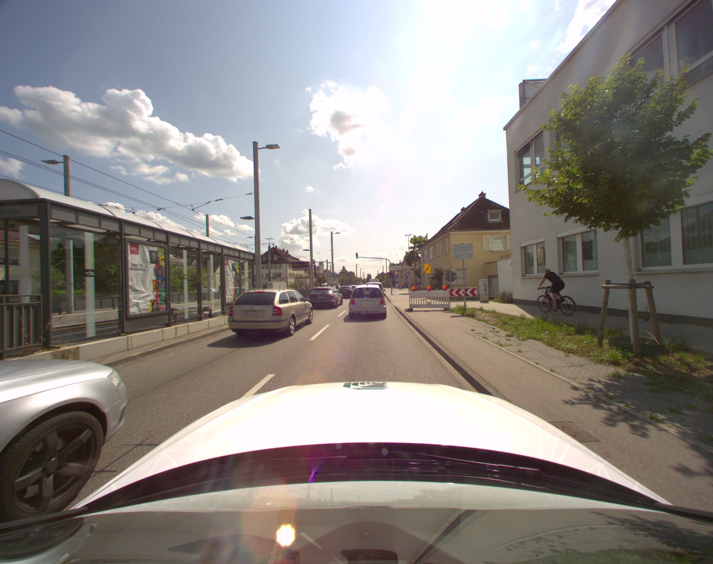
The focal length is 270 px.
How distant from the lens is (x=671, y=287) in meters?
7.35

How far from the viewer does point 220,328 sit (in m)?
9.11

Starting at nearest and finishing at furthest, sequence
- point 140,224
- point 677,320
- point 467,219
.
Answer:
point 140,224, point 677,320, point 467,219

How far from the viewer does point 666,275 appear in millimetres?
7456

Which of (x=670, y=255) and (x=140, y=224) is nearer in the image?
(x=140, y=224)

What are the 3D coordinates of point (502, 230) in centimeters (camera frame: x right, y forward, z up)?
(1283, 2418, 444)

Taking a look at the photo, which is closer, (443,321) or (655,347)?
(655,347)

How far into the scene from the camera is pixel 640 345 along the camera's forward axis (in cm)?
447

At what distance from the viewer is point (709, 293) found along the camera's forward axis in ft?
21.5

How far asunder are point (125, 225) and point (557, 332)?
1069 cm

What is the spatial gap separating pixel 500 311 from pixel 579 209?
25.5 feet

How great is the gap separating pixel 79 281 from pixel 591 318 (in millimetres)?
41810

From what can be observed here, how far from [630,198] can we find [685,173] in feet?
2.80

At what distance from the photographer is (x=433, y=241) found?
97.5 feet

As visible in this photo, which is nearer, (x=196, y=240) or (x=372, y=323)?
(x=196, y=240)

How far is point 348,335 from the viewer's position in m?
8.21

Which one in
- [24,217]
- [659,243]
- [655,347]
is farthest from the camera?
[659,243]

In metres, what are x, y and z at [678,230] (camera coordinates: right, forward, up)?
(8.63, 7.26, 1.33)

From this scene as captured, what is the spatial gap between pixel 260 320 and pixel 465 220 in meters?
22.8

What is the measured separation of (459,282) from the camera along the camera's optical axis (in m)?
24.6

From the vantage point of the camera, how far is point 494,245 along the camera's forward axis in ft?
80.7

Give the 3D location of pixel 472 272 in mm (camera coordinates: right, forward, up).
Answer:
(10185, 24349, 740)

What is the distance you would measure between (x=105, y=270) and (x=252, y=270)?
2604 centimetres
